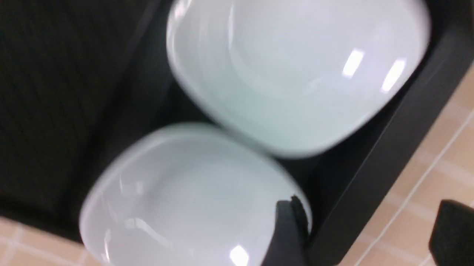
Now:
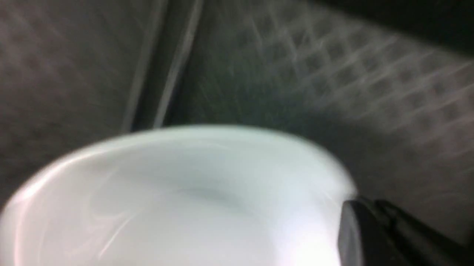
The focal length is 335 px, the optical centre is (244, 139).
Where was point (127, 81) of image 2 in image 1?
out of view
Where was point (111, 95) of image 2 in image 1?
out of view
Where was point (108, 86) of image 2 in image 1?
out of view
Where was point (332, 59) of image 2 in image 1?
out of view
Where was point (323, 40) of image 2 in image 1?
out of view
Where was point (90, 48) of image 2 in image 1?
out of view
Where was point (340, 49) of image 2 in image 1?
out of view
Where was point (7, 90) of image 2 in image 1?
out of view
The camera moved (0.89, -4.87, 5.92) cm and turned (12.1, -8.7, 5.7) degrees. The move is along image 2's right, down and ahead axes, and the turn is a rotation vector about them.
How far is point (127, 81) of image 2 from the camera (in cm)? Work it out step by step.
Match in image 1: out of view, so can't triangulate
Estimated depth ≈ 14.8 cm
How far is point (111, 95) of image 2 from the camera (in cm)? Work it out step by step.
Match in image 1: out of view, so can't triangulate
Estimated depth ≈ 14.9 cm
